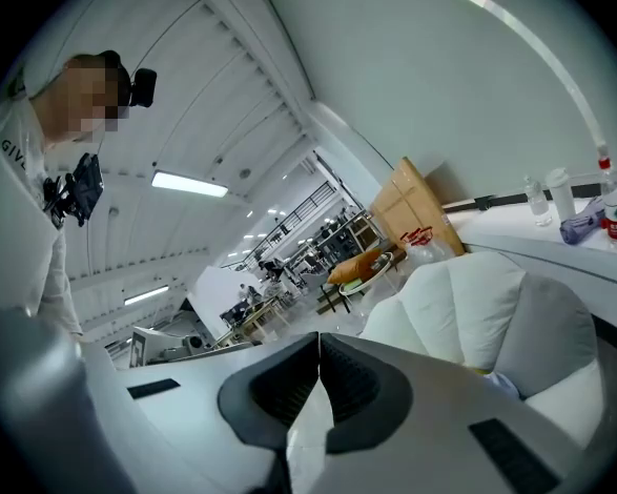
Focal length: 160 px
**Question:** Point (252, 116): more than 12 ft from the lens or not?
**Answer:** no

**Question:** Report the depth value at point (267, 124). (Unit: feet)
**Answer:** roughly 7.3 ft

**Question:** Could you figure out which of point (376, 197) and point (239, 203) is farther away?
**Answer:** point (239, 203)

